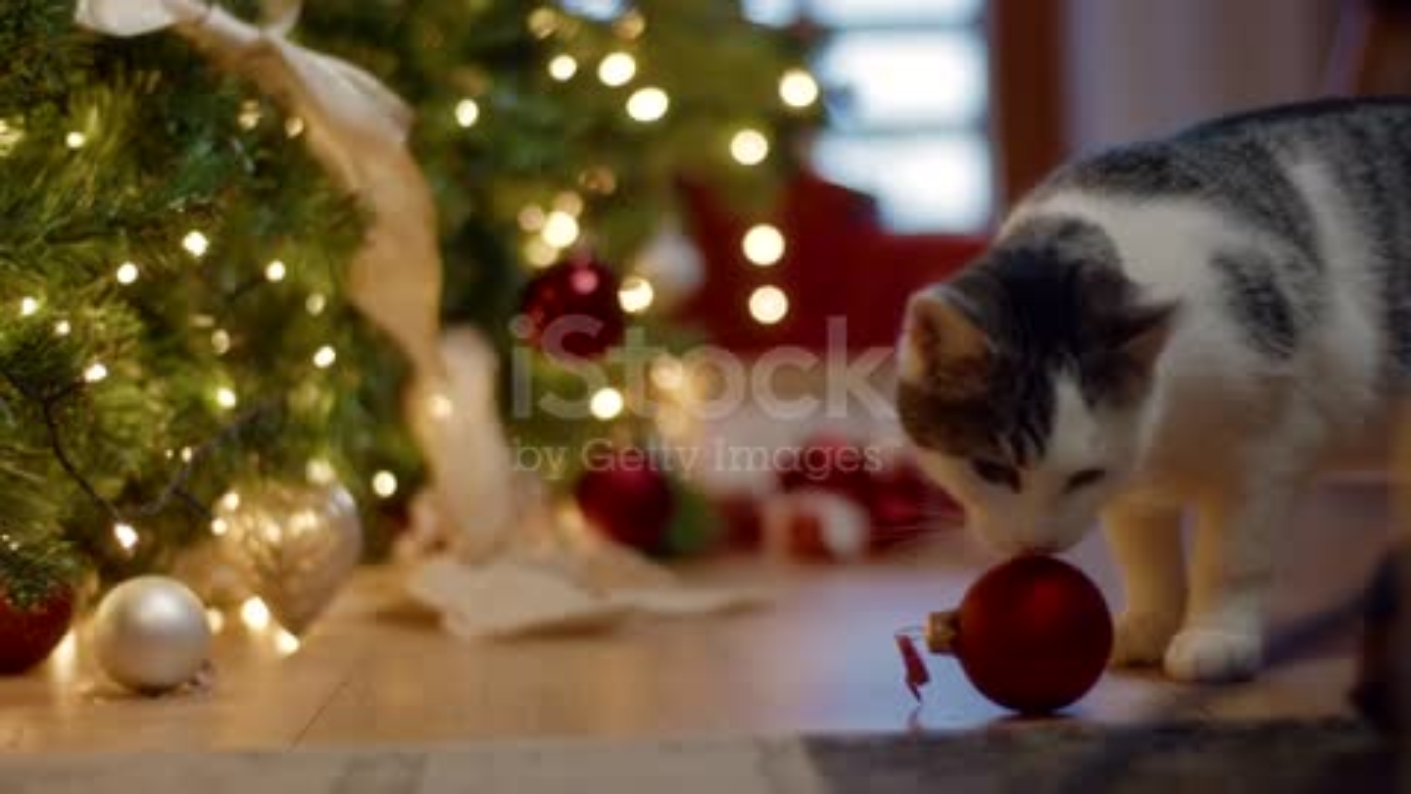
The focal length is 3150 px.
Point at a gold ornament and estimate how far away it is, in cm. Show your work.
Position in the image: (292, 545)
Edge pixels: (260, 486), (324, 607)
Size in pixels = √((324 - 260)² + (607 - 486)²) = 137 px
Physical size ≈ 7.4 cm
Depth = focal length · physical size / size in pixels = 3150 · 7.4 / 137 = 170.1 cm
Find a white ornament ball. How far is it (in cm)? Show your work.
Position in the image: (151, 633)
Edge pixels: (92, 636), (210, 633)
Size in pixels = √((210 - 92)² + (636 - 633)²) = 118 px
Physical size ≈ 5.8 cm
Depth = focal length · physical size / size in pixels = 3150 · 5.8 / 118 = 154.8 cm
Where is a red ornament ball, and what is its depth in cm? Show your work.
Position in the image: (1030, 633)
Edge pixels: (930, 633), (1109, 636)
Size in pixels = √((1109 - 930)² + (636 - 633)²) = 179 px
Physical size ≈ 8.3 cm
Depth = focal length · physical size / size in pixels = 3150 · 8.3 / 179 = 146.1 cm
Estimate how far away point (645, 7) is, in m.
2.04
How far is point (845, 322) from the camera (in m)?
2.44
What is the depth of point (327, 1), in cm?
185.3
